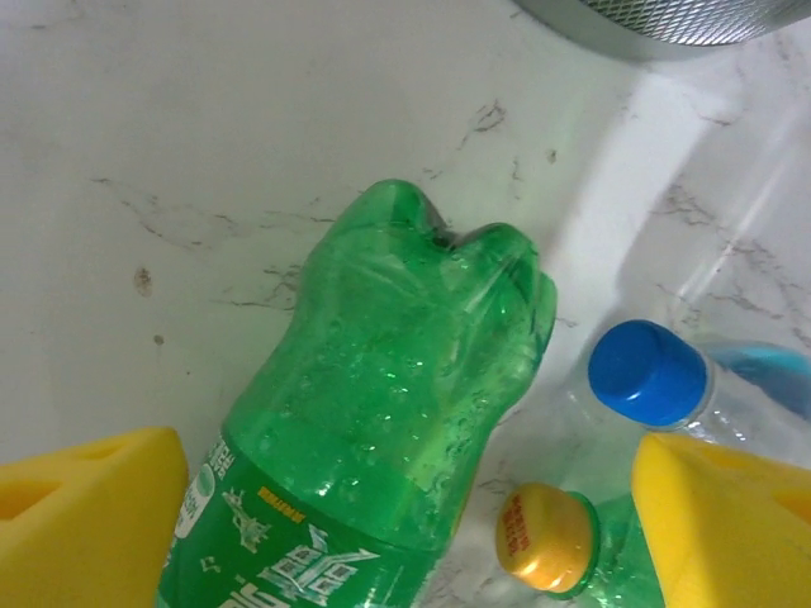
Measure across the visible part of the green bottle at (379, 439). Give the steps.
Real size ≈ 5.2 cm
Opposite edges: (256, 376), (469, 485)
Apparent size = √((469 - 256)² + (485 - 376)²) = 239 px
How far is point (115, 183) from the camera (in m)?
0.127
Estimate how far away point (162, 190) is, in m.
0.131
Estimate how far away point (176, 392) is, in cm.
13.5
